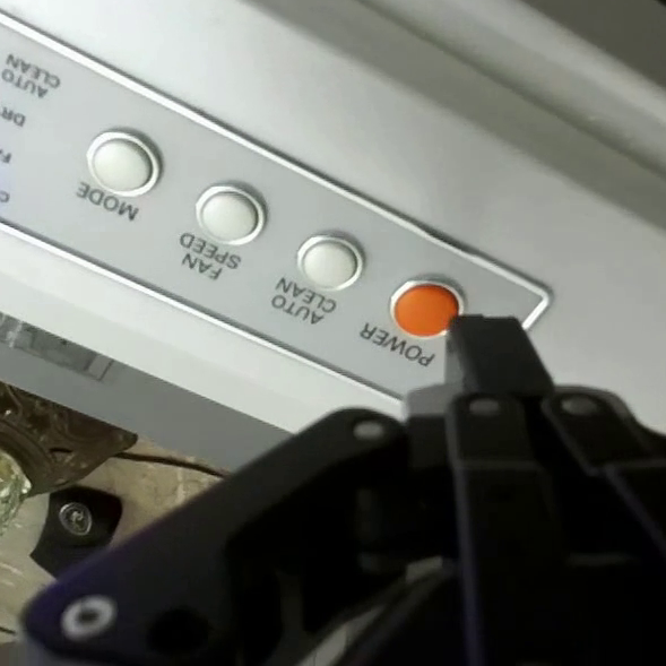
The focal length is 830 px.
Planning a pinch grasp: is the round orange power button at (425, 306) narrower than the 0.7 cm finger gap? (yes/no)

No.

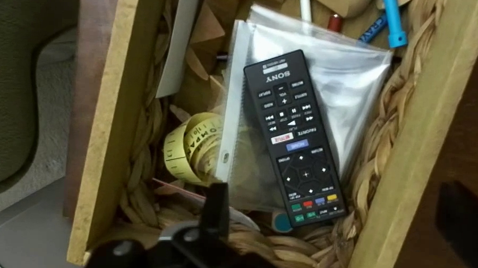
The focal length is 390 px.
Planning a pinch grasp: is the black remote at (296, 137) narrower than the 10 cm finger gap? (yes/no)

Yes.

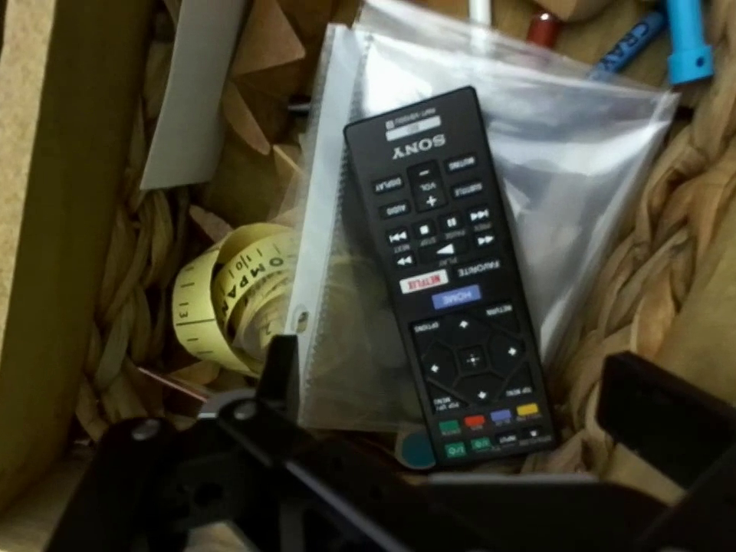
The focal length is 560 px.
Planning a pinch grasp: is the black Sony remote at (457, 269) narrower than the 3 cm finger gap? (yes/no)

No.

